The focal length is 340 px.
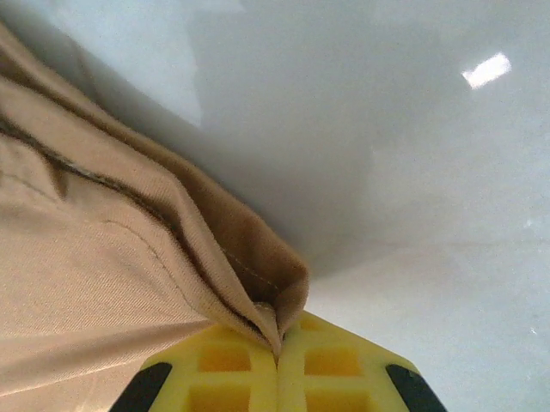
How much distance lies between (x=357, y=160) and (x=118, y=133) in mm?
49

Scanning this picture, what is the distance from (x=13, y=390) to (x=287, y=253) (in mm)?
124

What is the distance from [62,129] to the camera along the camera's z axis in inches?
2.58

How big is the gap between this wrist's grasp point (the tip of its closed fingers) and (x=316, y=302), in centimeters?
1.5

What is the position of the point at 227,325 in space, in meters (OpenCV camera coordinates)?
(-0.011, 0.028, 0.079)

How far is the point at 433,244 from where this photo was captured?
0.274 feet

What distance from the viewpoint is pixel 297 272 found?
8.5 centimetres

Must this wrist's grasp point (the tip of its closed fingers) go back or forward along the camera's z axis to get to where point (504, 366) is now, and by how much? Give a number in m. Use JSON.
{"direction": "forward", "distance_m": 0.027}

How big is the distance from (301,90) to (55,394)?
5.74 inches

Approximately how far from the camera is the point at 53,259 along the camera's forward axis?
0.282 feet

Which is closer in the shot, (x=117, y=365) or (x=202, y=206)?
(x=202, y=206)

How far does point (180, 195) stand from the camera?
0.235ft

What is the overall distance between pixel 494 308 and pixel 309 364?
6.5 cm

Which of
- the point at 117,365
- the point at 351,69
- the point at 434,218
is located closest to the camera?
the point at 351,69

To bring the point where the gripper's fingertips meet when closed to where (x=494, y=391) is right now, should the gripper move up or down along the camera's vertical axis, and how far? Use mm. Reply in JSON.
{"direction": "down", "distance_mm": 41}

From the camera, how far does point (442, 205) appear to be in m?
0.075

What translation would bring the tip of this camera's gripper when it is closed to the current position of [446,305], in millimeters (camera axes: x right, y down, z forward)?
(50, -4, 5)

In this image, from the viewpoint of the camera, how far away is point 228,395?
0.059m

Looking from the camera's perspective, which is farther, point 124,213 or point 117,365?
point 117,365

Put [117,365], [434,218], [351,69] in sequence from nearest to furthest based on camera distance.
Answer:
[351,69]
[434,218]
[117,365]

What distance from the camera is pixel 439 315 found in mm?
103

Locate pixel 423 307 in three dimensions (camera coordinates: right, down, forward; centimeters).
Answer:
(4.5, 3.1, 10.1)

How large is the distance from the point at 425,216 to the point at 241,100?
0.161 feet

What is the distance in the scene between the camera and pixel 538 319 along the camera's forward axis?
0.331 ft

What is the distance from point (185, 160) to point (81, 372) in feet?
0.292

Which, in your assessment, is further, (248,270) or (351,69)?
(248,270)

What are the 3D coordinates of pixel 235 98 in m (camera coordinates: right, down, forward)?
(-0.007, -0.020, 0.063)
